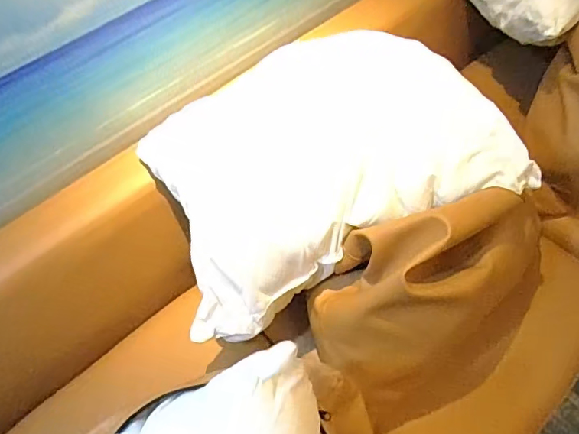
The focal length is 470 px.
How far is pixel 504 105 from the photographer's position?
115.8 centimetres

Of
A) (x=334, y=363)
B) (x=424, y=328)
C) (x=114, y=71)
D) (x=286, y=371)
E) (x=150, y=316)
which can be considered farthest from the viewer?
(x=150, y=316)

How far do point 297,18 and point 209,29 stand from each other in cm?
22.3

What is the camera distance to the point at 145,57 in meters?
0.869

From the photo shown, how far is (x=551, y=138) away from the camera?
88.8 centimetres

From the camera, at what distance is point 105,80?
2.766 feet

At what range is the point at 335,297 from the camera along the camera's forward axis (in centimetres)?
71.8

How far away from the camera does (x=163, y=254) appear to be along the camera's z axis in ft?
3.154

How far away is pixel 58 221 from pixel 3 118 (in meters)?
0.202

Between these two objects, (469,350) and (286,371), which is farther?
(469,350)

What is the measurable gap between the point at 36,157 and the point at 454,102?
722mm

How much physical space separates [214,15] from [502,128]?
570 millimetres

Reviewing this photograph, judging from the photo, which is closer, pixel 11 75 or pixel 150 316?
pixel 11 75

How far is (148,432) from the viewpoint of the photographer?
1.350 feet

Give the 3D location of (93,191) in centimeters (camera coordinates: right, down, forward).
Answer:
(-35.7, -4.7, 88.8)

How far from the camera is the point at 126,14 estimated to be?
0.792 metres

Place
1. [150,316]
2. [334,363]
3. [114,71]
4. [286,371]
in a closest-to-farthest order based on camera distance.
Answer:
[286,371]
[334,363]
[114,71]
[150,316]

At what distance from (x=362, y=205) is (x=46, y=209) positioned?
1.892ft

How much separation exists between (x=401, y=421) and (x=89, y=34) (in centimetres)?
83.5

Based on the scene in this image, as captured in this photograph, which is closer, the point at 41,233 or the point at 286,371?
the point at 286,371

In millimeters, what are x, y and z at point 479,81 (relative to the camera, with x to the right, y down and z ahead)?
(511, -363, 1233)

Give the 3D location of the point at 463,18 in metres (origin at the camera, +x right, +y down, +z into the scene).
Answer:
(0.435, -0.497, 1.155)

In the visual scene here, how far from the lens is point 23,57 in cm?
72.9
